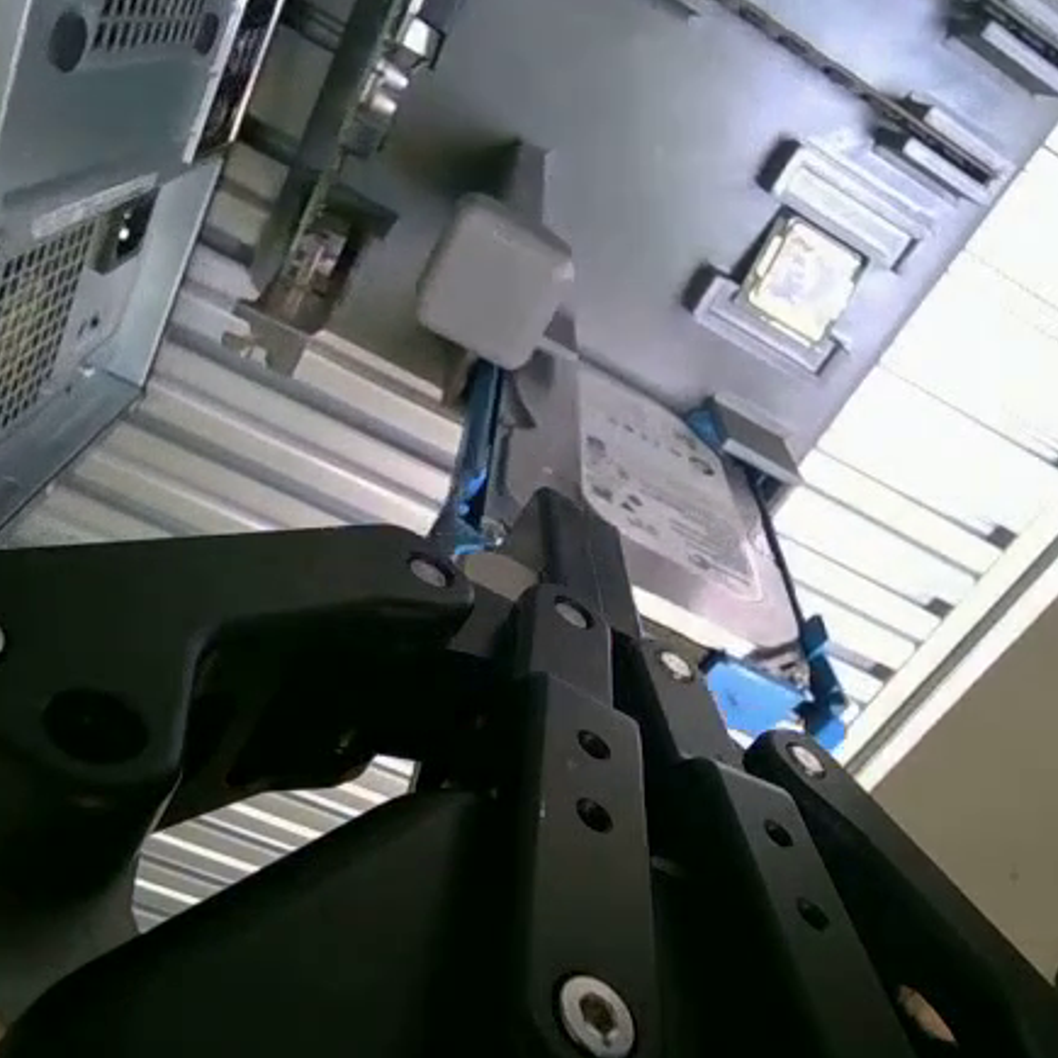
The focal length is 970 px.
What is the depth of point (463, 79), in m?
0.31
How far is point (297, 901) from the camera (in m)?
0.07
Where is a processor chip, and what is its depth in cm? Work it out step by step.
Location: (801, 283)
Edge pixels: (779, 328), (825, 234)
Size in pixels = sqrt((825 - 779)^2 + (328 - 234)^2) = 105 px
Actual size: about 3.4 cm
Depth = focal length * actual size / size in pixels = 970 * 3.4 / 105 = 31.4 cm
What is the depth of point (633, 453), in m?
0.31
